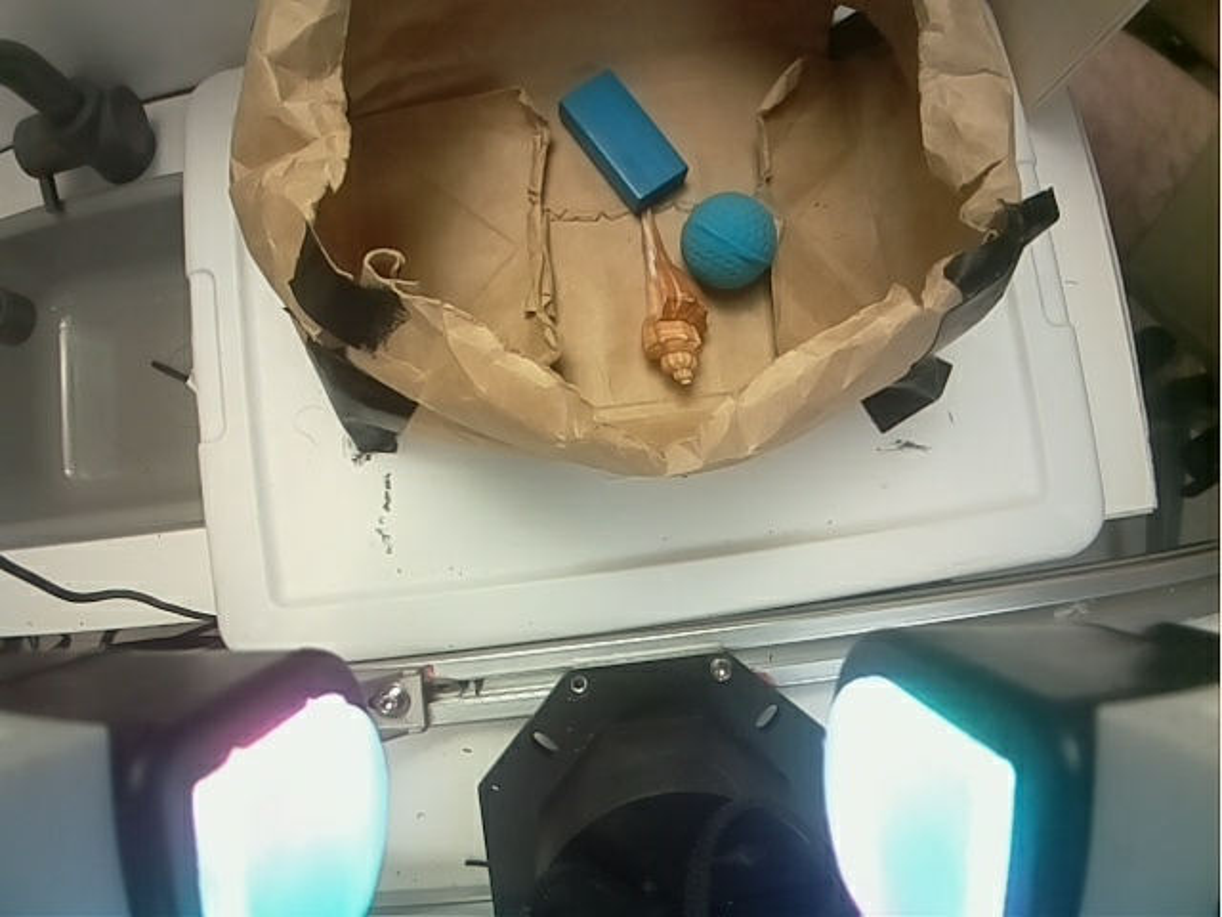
Suppose the gripper picks items starting from the bottom of the frame and working up. Which of the tan brown-striped spiral shell or the blue rectangular block at pixel x=623, y=138 does it pick second?
the blue rectangular block

If each object's y is its pixel distance from the top edge of the image, which is nearer zero, the blue rectangular block at pixel x=623, y=138 or the tan brown-striped spiral shell?
the blue rectangular block

